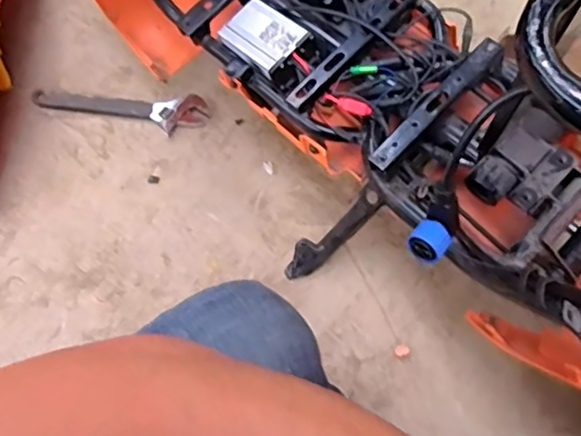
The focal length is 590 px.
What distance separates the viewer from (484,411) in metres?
0.728

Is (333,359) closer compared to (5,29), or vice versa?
(333,359)

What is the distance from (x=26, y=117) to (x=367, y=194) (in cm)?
58.9

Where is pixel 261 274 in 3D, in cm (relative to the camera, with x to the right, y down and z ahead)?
(-4.1, 7.4, 80.9)

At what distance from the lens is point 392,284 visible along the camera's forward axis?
2.627 ft

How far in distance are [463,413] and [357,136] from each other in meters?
0.360

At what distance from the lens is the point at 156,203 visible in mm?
864

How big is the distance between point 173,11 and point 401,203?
1.190ft

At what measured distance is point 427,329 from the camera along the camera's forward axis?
77.2 centimetres

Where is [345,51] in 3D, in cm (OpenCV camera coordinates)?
(6.1, -18.7, 64.5)

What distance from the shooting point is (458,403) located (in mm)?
732

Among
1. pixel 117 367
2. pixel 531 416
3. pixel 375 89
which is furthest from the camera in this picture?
pixel 531 416

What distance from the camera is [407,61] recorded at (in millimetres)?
643

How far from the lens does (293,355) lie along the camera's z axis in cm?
31.8

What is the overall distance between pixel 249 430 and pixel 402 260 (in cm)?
61.4

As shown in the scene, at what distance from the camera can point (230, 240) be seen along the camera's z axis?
829mm

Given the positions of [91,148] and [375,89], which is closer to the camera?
[375,89]

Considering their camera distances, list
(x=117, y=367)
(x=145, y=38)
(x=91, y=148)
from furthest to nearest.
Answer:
(x=91, y=148) → (x=145, y=38) → (x=117, y=367)

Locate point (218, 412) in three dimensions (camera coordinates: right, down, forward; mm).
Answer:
(-27, 71, 223)

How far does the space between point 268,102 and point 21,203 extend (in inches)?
16.78

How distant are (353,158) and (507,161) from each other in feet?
0.639

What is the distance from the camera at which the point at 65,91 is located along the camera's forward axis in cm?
94.6

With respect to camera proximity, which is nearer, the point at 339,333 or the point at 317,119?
the point at 317,119
